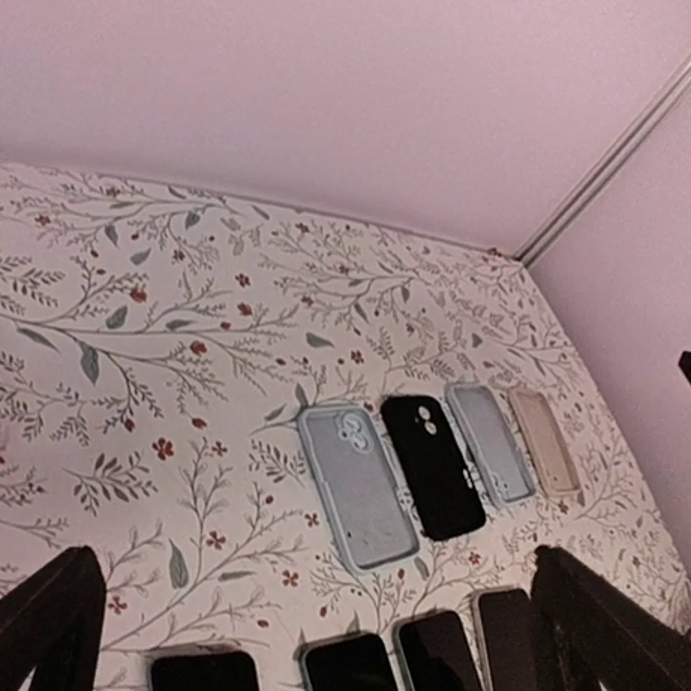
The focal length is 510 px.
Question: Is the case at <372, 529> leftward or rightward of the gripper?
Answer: right

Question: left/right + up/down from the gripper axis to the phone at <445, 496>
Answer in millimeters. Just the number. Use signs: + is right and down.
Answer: (+124, +256)

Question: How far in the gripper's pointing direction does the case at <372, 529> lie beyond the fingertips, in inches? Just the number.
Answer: 8.9

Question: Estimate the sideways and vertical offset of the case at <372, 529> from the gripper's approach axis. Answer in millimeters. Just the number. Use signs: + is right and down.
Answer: (+48, +240)

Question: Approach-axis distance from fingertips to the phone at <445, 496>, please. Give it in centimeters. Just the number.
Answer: 27.9

